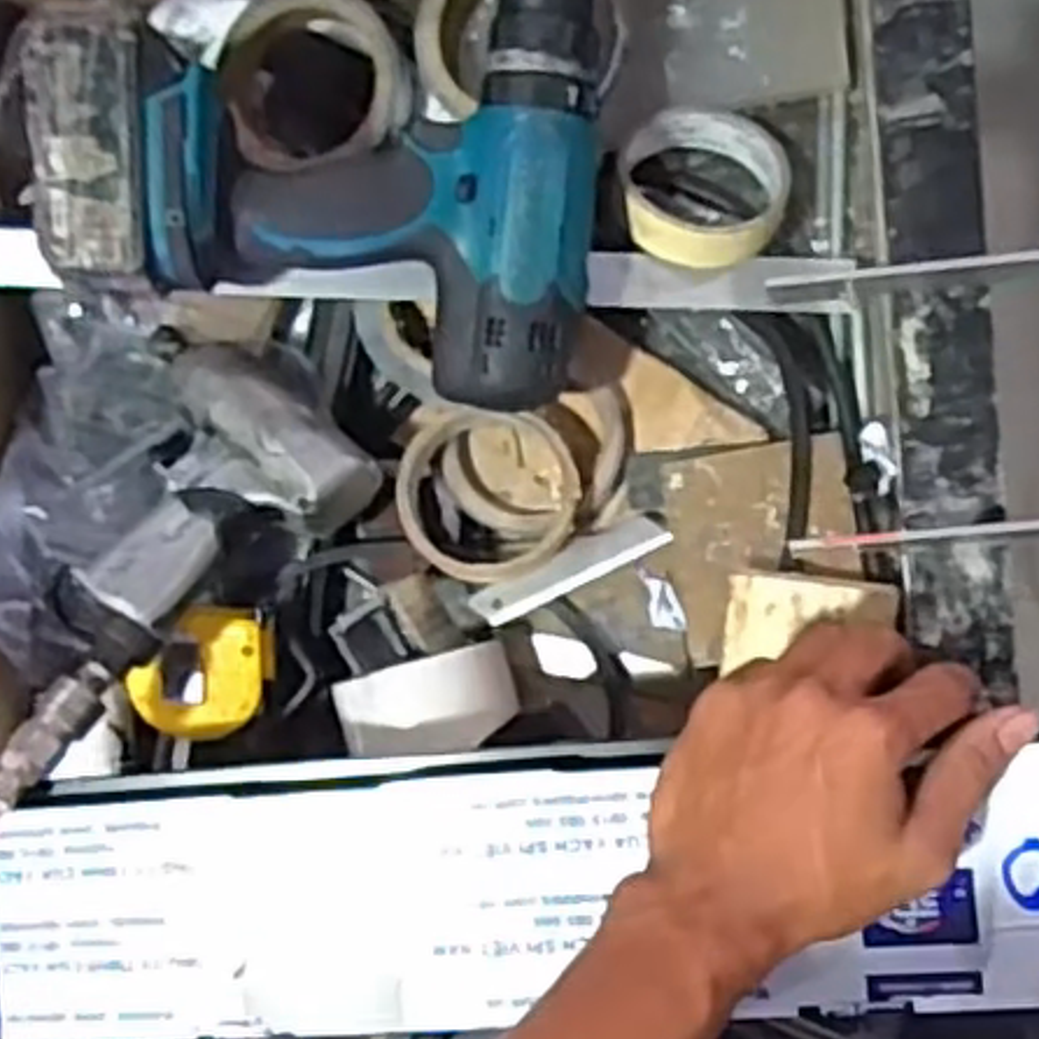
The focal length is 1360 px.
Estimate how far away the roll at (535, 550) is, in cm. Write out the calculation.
Edge pixels: (394, 497), (583, 497)
Physical span: about 9.5 cm
Span in the image = 583 - 394 = 189 px
Distance from the camera = focal length * physical span / span in the image = 1360 * 9.5 / 189 = 68.4 cm
